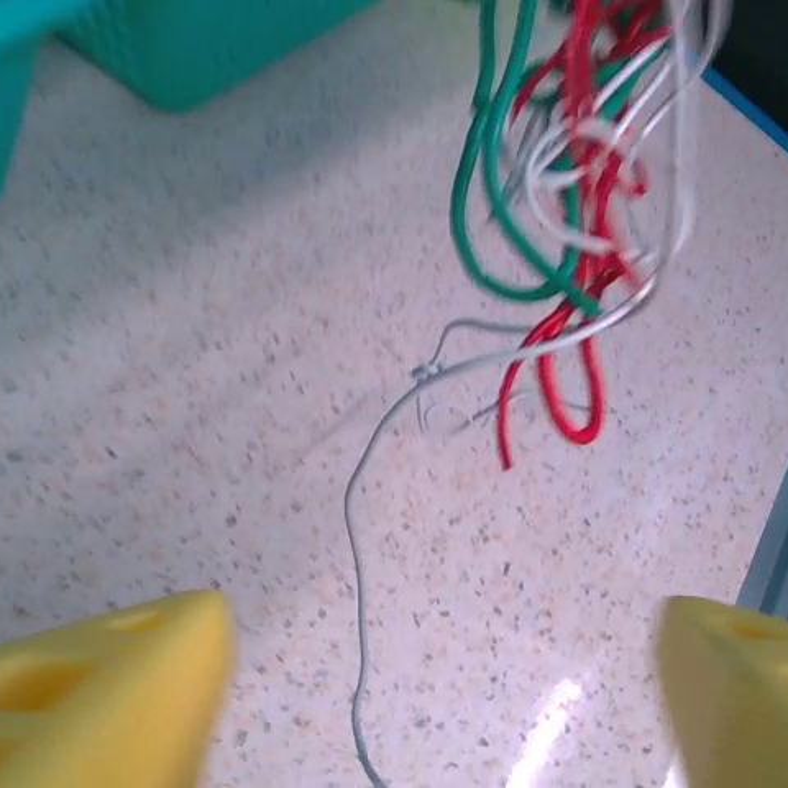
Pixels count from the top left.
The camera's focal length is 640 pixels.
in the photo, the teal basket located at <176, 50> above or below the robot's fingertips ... above
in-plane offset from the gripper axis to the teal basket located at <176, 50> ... 11 centimetres to the left; 8 centimetres up
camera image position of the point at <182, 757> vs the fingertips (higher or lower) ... lower
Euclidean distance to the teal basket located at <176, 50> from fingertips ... 27 centimetres
